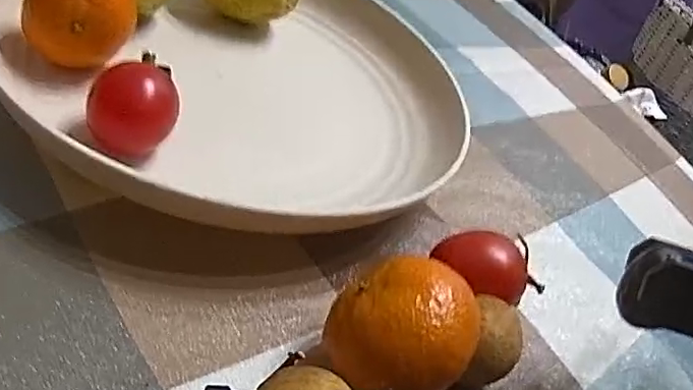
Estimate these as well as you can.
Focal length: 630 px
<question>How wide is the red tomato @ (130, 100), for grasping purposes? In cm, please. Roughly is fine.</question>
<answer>Approx. 3 cm.</answer>
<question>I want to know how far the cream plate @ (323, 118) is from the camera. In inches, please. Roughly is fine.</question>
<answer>Approx. 10 in.</answer>
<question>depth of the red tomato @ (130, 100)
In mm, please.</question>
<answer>Approx. 182 mm.</answer>
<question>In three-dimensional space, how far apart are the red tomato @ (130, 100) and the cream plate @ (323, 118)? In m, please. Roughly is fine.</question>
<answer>Approx. 0.09 m.</answer>
